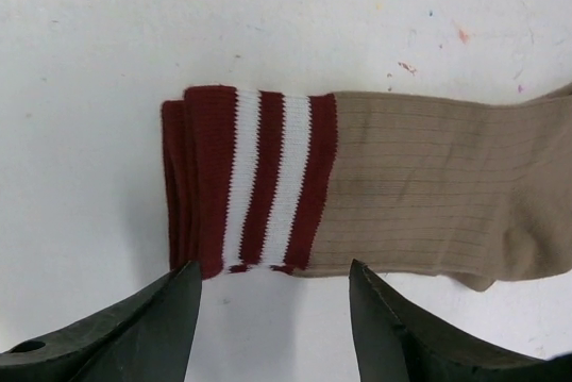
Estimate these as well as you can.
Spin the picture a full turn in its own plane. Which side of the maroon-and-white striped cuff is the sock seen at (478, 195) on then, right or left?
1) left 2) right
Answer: 2)
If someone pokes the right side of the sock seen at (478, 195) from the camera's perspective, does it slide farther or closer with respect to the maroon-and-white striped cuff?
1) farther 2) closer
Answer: 2)
